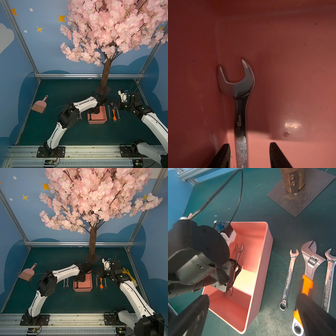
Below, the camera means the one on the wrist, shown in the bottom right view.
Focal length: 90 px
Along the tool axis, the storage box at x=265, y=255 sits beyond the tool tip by 0.15 meters.
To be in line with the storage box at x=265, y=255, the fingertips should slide 0.04 meters to the right.
